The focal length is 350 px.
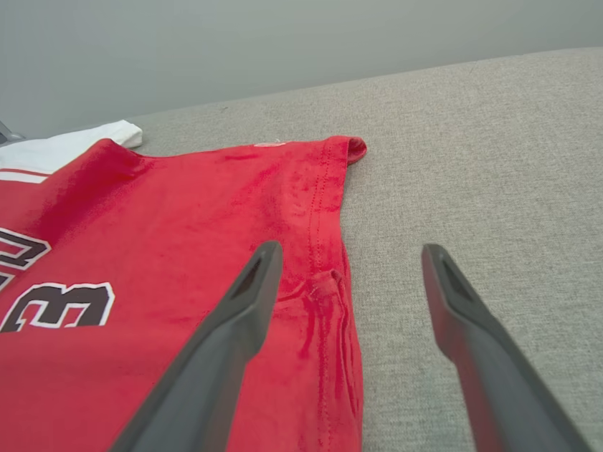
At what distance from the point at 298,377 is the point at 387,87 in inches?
11.25

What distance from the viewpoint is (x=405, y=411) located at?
0.15 meters

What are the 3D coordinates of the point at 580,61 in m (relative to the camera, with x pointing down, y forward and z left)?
(-0.156, 0.299, -0.263)

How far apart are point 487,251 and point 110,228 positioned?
25.6 centimetres

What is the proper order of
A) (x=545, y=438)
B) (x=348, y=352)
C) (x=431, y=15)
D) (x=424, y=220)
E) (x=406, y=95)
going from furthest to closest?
(x=431, y=15) → (x=406, y=95) → (x=424, y=220) → (x=348, y=352) → (x=545, y=438)

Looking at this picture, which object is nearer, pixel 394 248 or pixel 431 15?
pixel 394 248

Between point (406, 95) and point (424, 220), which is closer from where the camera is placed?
point (424, 220)

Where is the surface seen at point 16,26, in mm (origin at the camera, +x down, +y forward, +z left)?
(-327, 596, 466)

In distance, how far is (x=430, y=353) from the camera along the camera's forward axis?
0.16m

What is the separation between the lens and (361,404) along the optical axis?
0.15 meters

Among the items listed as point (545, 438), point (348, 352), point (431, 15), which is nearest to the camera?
point (545, 438)

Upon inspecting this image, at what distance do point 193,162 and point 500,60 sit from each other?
0.31 m

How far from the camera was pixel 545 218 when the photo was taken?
18.9 cm

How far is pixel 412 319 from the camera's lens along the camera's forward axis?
172 millimetres

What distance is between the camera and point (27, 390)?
199 mm

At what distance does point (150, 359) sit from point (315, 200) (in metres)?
0.12

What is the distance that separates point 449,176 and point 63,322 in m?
0.26

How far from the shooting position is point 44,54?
630mm

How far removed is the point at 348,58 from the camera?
0.54 metres

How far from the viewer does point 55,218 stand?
272 millimetres

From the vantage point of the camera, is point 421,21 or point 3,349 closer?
point 3,349

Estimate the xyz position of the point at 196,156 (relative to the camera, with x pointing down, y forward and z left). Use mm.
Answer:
(-58, 306, 87)

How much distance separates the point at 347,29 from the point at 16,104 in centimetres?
67.6
